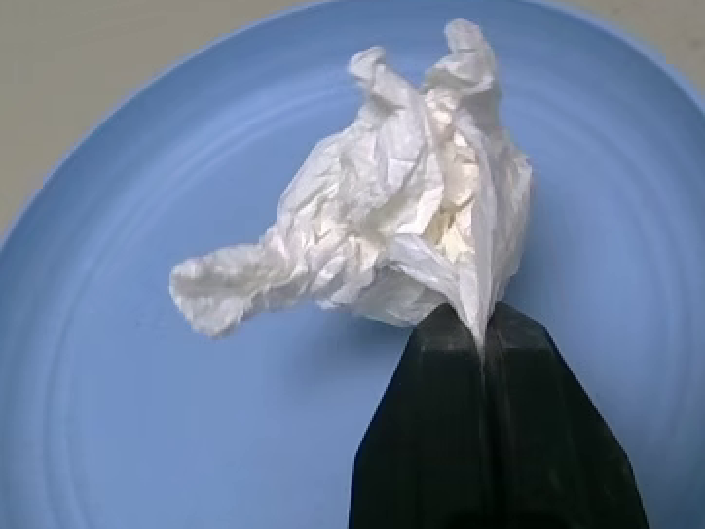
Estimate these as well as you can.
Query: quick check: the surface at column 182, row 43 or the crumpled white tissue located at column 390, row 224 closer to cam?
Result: crumpled white tissue located at column 390, row 224
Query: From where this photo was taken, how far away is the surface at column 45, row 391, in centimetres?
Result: 20.9
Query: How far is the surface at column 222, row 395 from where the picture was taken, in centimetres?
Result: 19.8
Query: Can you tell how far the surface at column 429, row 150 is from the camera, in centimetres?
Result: 11.8
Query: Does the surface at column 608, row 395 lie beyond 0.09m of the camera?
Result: Yes
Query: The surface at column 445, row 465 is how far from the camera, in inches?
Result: 3.4
